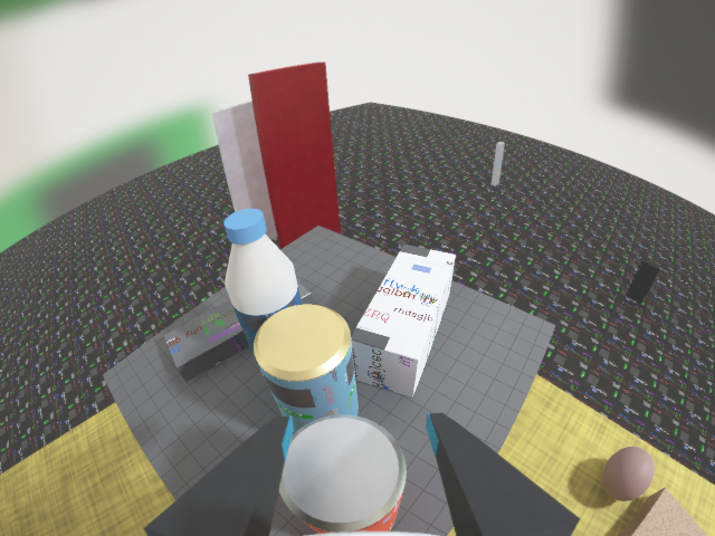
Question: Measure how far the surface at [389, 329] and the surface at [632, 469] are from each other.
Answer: 25.0cm

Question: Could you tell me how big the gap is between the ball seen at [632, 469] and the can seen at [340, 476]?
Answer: 17.9cm

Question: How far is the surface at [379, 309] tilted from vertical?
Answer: 90 degrees

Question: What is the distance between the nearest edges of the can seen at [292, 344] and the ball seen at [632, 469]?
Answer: 22.8cm

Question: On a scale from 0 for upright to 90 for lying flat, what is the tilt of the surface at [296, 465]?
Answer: 90 degrees

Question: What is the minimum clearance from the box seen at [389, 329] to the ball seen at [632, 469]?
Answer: 19.6cm

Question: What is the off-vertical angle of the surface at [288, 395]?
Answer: 0 degrees

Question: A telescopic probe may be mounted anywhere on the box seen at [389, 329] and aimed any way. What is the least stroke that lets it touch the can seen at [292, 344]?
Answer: 1.9cm

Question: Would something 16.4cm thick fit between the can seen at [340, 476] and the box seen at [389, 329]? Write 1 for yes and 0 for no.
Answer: 0

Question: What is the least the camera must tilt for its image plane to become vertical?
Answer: 38 degrees

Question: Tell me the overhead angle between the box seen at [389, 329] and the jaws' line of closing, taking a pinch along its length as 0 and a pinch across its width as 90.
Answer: 65 degrees

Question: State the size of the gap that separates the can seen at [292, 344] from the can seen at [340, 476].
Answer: 2.7cm

